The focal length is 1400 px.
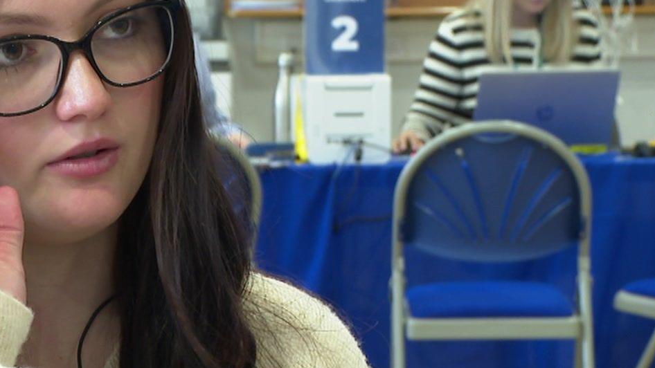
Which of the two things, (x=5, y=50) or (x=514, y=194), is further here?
(x=514, y=194)

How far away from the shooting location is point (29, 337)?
1.00 metres

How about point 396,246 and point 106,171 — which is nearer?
point 106,171

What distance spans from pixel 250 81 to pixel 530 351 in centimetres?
247

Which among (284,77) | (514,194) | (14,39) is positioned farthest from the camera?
(284,77)

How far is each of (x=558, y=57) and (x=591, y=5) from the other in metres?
1.18

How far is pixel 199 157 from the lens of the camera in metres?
1.03

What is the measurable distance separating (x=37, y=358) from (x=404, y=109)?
476 centimetres

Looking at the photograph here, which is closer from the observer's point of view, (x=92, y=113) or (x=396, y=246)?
(x=92, y=113)

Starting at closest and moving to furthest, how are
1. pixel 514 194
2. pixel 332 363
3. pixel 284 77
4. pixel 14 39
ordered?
1. pixel 14 39
2. pixel 332 363
3. pixel 514 194
4. pixel 284 77

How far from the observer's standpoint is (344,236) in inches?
129

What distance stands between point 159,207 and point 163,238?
0.9 inches

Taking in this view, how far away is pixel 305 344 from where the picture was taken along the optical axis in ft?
3.50

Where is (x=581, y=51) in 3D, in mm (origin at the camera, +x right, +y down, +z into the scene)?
(729, -382, 4097)

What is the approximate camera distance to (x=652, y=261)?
342 centimetres

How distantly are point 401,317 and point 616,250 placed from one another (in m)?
0.59

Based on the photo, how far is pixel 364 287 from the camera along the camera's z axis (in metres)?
3.32

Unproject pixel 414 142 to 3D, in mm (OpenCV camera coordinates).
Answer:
(214, -102, 3485)

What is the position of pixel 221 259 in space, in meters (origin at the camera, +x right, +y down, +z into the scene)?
(-0.08, 0.06, 1.04)

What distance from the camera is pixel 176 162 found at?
1010mm

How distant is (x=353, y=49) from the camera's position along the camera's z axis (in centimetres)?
351

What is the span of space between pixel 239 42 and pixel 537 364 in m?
2.55

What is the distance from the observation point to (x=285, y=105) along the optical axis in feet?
15.2
